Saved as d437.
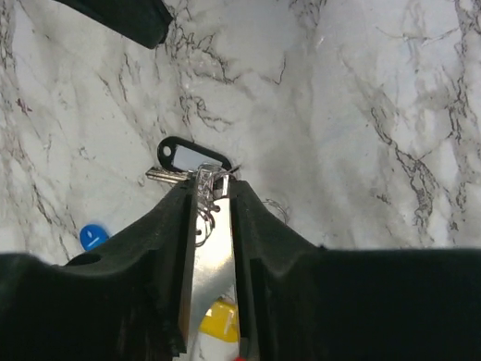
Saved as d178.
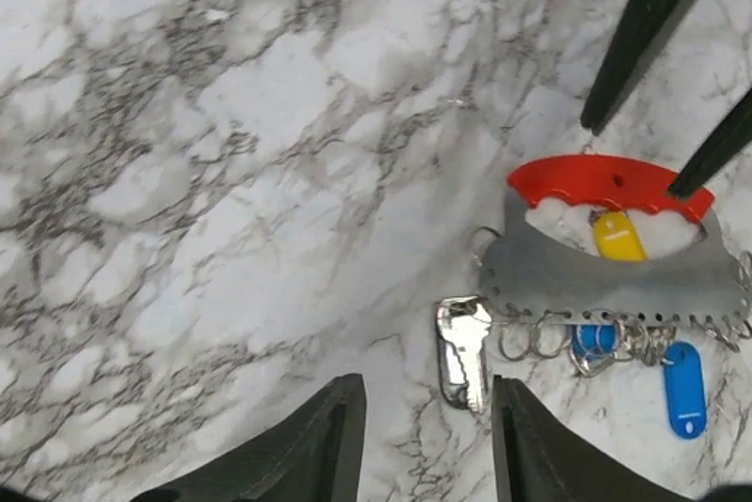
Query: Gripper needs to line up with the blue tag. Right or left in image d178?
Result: right
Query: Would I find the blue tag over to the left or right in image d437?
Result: left
